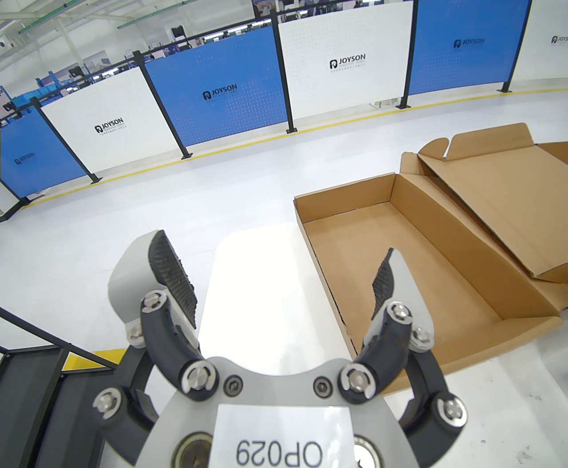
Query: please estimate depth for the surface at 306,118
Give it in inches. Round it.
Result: Roughly 101in
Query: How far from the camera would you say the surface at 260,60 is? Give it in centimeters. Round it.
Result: Roughly 211cm
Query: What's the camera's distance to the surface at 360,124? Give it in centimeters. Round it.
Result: Roughly 232cm
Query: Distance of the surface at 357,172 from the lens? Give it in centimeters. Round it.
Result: Roughly 170cm
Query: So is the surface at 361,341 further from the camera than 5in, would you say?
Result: Yes
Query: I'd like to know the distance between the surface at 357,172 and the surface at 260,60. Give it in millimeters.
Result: Roughly 1585mm
